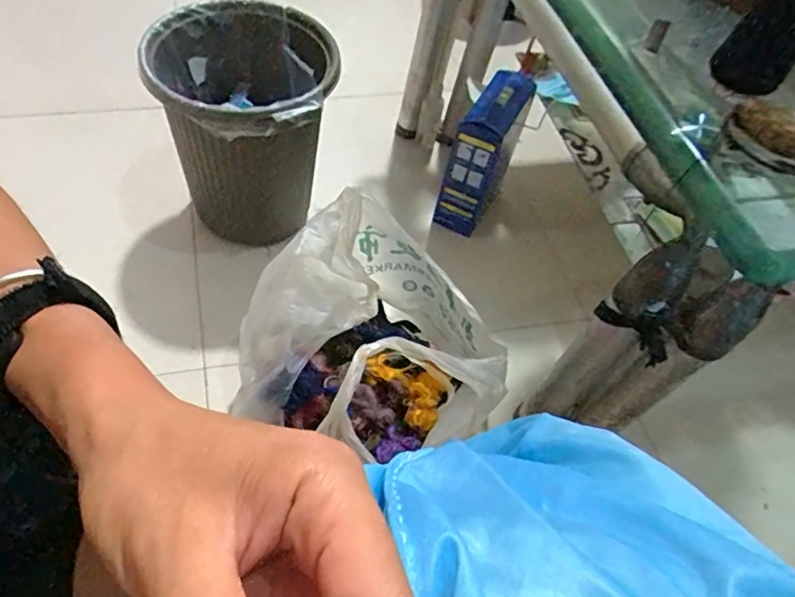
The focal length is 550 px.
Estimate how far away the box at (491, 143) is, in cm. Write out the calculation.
Endpoints: (513, 70), (451, 231)
Real span ≈ 28.0 cm
Span in the image = √((513 − 451)² + (231 − 70)²) = 173 px
Distance = focal length × real span ÷ span in the image = 550 × 28.0 ÷ 173 = 89.0 cm
